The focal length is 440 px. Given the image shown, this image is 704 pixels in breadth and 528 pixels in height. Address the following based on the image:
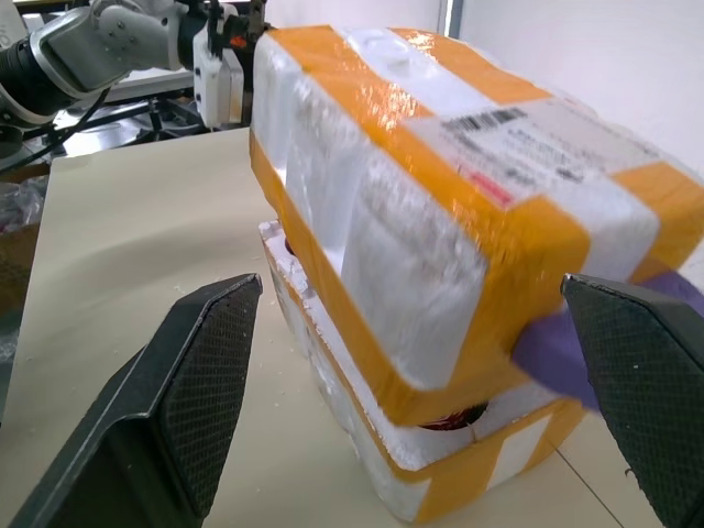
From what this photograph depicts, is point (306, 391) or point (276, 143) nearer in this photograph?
point (276, 143)

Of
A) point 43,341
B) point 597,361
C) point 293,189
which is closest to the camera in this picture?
point 597,361

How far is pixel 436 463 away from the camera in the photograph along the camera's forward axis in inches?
8.87

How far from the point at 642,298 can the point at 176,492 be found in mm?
82

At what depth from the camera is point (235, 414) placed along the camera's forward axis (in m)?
0.083

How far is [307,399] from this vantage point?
0.365 metres

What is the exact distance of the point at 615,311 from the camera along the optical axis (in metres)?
0.082

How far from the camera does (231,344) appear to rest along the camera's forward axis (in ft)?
0.271

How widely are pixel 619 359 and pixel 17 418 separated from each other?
0.445 metres

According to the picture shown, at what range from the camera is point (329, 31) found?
0.880 feet

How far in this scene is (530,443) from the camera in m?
0.275

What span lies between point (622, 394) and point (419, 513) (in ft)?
0.737

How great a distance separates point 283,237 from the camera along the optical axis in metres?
0.366

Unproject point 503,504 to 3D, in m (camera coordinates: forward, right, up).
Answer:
(0.298, 0.107, -0.167)

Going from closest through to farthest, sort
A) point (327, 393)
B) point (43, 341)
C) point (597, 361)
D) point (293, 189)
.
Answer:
1. point (597, 361)
2. point (293, 189)
3. point (327, 393)
4. point (43, 341)

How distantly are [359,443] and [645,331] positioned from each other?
9.49 inches

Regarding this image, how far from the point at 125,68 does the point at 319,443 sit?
1.127ft

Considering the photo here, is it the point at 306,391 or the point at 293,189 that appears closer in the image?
the point at 293,189

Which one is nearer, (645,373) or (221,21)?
(645,373)

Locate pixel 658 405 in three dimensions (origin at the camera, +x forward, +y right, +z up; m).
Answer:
(0.069, 0.050, -0.023)

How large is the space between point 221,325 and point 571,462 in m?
0.335

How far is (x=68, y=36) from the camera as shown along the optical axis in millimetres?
333

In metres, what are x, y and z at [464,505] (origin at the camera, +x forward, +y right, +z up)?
(0.293, 0.079, -0.164)
